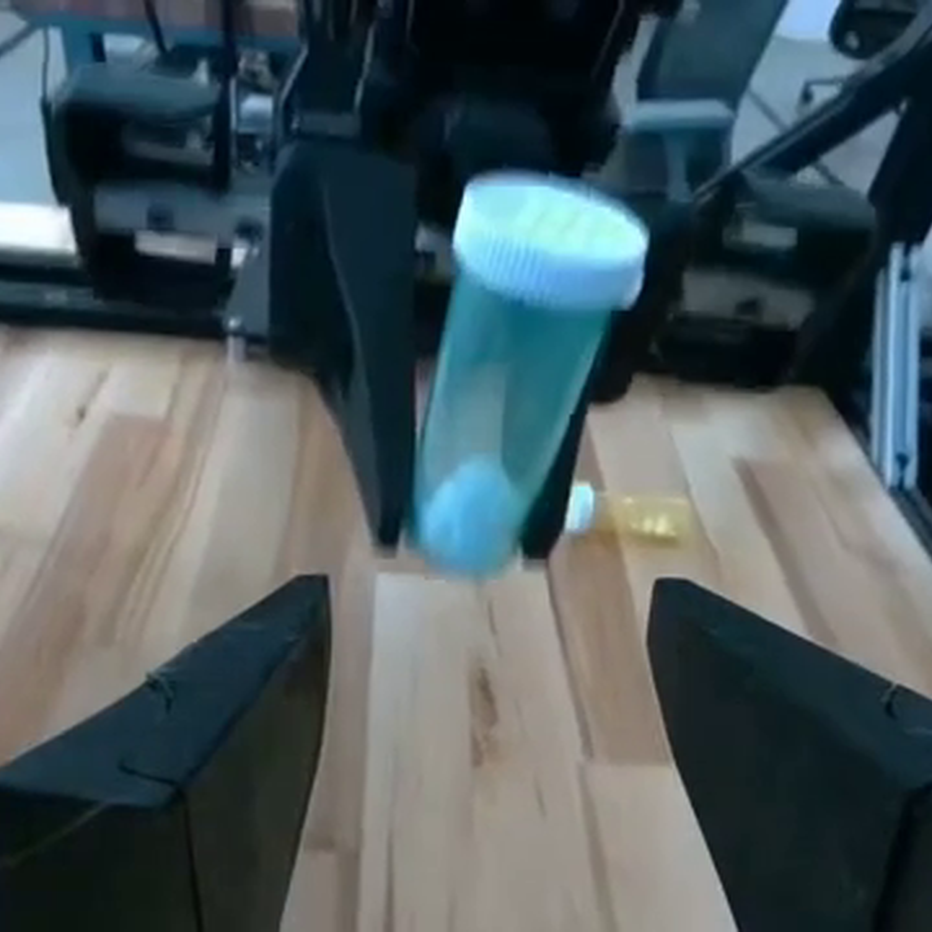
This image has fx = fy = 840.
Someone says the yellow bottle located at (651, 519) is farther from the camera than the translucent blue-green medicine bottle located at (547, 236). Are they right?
yes

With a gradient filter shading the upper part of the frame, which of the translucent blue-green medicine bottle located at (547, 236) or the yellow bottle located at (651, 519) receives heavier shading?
the translucent blue-green medicine bottle

